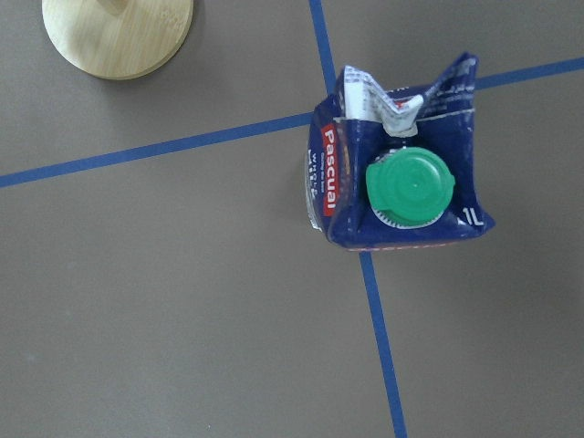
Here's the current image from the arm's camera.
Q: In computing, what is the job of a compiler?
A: A compiler translates source code written by a programmer into another form, often machine code, that a computer can run.
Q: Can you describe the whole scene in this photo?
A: The photo looks down on a plain grey-brown surface crossed by two blue lines. A dark blue carton with a green cap stands near the right of centre, over the place where the lines meet. Part of a round, light wooden object is visible in the top left corner.
Q: What's the length of the vector from the milk carton at (x=401, y=188) to the spot at (x=169, y=15) (cm)?
A: approx. 28.6 cm
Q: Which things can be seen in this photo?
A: A dark blue carton with a green cap, part of a round wooden object, and blue lines on a grey-brown surface.
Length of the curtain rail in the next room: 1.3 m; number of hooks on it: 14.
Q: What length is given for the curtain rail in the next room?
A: The curtain rail is given as 1.3 m long.
Q: depth from camera for the spot at (x=169, y=15)
(in cm)
A: approx. 35.5 cm
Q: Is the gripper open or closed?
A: No gripper is visible.
